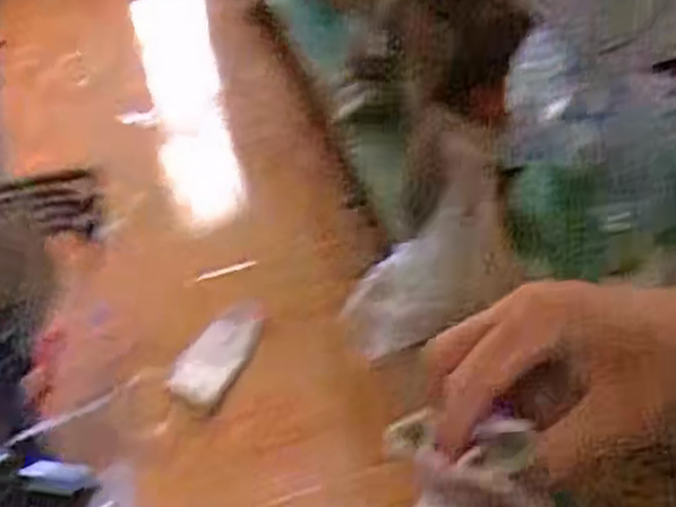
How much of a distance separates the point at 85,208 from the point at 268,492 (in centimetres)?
47.7

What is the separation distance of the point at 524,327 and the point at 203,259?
4.224 feet

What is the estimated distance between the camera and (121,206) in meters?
1.486

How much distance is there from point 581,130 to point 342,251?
82.6 centimetres

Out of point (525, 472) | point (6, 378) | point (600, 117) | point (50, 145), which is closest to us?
point (525, 472)

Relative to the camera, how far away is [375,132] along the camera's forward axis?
1.348 meters

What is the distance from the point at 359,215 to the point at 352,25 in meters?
0.311

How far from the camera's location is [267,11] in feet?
5.808

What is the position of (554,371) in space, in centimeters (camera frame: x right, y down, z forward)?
(8.8, 4.8, 35.8)

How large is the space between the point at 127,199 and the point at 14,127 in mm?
319

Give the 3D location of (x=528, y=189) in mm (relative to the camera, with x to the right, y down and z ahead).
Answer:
(171, -57, 792)

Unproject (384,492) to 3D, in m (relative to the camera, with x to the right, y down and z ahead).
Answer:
(0.063, 0.323, 1.205)

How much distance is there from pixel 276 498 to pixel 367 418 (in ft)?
0.557

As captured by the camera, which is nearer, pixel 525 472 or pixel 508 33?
pixel 525 472

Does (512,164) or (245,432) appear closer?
(512,164)

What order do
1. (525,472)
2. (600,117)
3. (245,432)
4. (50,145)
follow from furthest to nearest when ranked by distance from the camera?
(50,145), (245,432), (600,117), (525,472)

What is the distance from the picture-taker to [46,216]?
48.73 inches

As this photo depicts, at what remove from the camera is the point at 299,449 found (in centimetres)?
121.8

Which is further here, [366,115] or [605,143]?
[366,115]

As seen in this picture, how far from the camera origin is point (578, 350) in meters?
0.361

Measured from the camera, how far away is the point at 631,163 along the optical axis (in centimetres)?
79.7

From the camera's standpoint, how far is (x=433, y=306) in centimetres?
107.1

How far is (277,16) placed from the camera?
176.8cm
